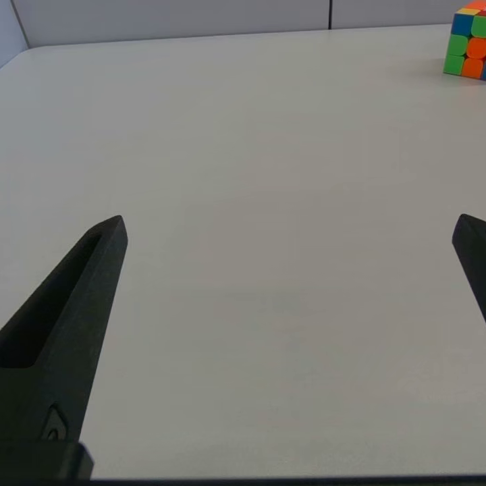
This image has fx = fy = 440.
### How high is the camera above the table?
The camera is at 17.2 cm.

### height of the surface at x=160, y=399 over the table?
It's 0.0 cm up.

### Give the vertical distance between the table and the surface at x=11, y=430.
Its height is 11.4 cm.

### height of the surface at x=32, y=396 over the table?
Its height is 11.3 cm.

